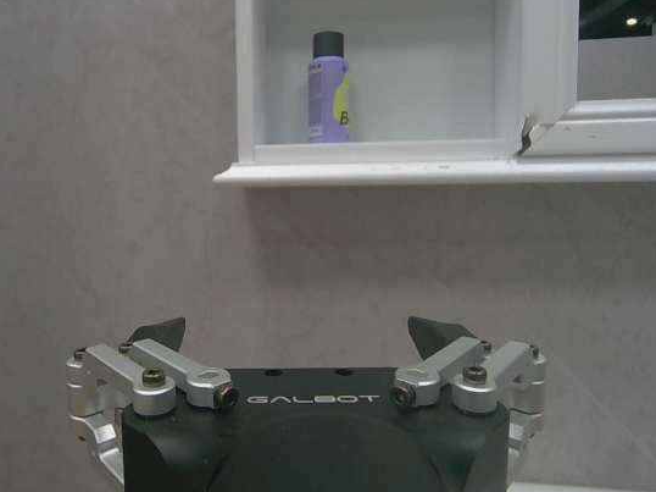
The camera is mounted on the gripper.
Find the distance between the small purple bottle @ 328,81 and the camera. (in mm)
The depth is 499 mm.
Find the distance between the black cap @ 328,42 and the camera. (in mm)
The depth is 504 mm.
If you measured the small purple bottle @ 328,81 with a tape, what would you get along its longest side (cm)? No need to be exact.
Estimated 12 cm.
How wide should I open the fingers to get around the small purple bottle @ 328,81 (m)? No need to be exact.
Something like 0.04 m.
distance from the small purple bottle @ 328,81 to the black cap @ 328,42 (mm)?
Close to 43 mm.
